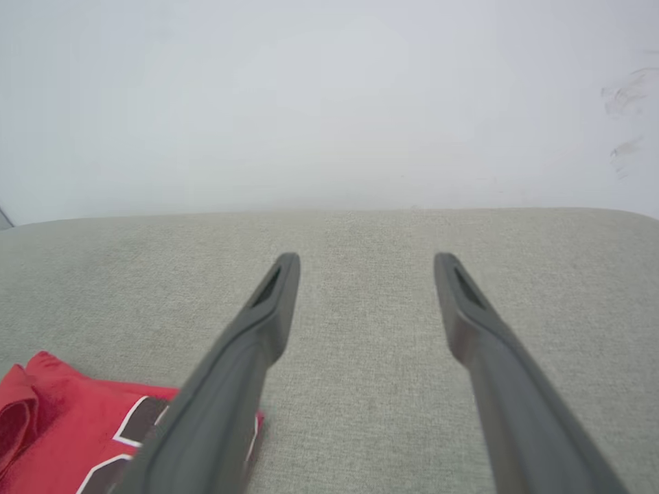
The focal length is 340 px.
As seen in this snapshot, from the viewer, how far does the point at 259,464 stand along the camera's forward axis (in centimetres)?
21.4

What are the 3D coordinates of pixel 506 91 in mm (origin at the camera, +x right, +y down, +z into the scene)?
(277, -244, 494)

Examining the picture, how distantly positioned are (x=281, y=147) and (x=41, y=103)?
0.501m

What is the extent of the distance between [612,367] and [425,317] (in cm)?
14.2

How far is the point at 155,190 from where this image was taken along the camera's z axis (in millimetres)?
751

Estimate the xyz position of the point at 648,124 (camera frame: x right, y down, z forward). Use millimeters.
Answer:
(502, -194, 465)

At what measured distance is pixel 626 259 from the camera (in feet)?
1.021

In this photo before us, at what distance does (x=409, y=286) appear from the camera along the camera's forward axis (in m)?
0.319

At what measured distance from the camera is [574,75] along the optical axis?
0.459m

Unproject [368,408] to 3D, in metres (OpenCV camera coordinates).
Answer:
(0.027, 0.111, 0.229)

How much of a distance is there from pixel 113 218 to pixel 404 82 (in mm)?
536

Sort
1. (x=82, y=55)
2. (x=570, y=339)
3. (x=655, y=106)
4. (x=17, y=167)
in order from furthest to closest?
1. (x=17, y=167)
2. (x=82, y=55)
3. (x=655, y=106)
4. (x=570, y=339)

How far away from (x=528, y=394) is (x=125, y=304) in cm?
39.2

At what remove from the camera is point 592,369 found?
0.733 feet

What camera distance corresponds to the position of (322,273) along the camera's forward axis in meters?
0.357

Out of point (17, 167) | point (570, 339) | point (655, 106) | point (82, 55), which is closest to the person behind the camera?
point (570, 339)

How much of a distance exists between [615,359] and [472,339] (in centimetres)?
24.3

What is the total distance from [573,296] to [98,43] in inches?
31.75

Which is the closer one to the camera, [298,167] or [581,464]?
[581,464]

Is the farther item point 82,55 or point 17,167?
point 17,167

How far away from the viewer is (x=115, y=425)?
0.210m

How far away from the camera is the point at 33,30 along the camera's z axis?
0.617 metres

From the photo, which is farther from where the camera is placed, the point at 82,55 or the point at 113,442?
the point at 82,55
